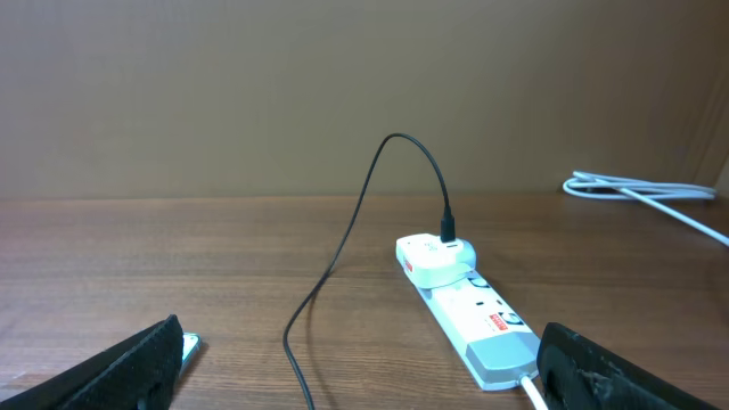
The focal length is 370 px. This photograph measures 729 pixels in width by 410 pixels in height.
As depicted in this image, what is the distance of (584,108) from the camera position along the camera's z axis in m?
0.574

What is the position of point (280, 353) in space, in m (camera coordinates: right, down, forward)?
(-0.071, 0.134, 0.329)

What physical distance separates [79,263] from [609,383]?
58.2cm

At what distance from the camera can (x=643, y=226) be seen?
1.680 feet

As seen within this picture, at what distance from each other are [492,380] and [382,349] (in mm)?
96

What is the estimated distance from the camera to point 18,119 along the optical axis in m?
0.610

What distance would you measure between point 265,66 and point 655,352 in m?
0.577

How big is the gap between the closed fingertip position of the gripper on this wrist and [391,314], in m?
0.287

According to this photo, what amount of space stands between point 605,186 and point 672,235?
0.425ft

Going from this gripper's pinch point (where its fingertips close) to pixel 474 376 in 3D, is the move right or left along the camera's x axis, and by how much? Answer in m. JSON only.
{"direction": "right", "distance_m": 0.091}

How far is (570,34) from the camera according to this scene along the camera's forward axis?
52.9 centimetres

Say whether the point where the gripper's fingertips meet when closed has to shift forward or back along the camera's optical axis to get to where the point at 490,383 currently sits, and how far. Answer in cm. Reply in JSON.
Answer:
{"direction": "forward", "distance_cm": 18.5}

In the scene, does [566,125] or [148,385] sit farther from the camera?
[566,125]

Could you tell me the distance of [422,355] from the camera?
320 mm

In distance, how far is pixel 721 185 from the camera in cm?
58.9

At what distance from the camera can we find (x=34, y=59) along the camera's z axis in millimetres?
568

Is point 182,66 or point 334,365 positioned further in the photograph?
point 182,66

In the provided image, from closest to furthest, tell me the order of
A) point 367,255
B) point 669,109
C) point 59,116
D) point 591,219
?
point 367,255 < point 591,219 < point 669,109 < point 59,116

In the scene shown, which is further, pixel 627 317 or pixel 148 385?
pixel 627 317

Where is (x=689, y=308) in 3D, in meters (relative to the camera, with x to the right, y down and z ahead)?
(0.324, 0.102, 0.360)

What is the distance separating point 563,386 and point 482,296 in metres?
0.276

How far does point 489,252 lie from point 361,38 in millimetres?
352

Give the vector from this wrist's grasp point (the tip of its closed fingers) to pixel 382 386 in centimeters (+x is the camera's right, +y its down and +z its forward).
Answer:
(1.7, 11.1, 19.9)

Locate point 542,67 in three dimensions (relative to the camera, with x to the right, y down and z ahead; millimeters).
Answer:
(273, -204, 550)

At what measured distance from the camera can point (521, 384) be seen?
282mm

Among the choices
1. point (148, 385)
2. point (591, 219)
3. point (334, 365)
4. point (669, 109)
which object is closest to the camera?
point (148, 385)

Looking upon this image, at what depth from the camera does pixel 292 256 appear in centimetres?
47.5
